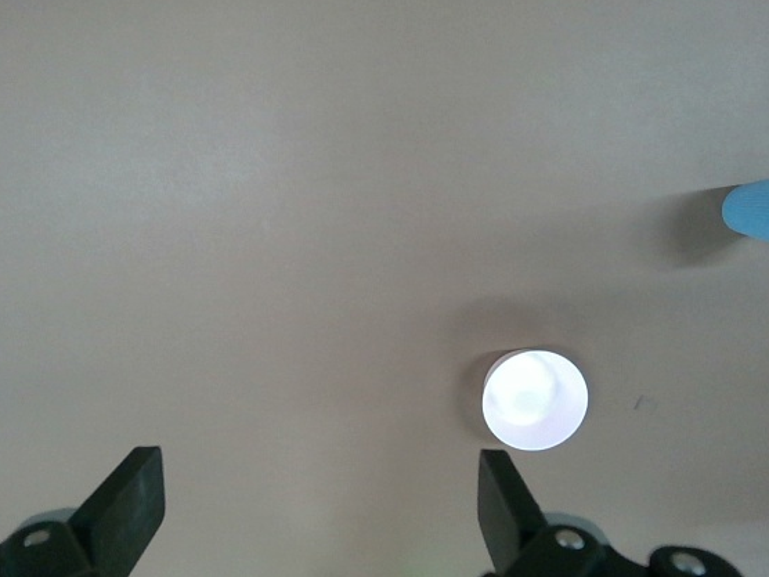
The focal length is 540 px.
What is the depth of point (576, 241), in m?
0.617
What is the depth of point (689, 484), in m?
0.665
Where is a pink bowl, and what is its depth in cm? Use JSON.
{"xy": [535, 400], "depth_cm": 63.9}
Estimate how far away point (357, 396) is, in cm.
65.3
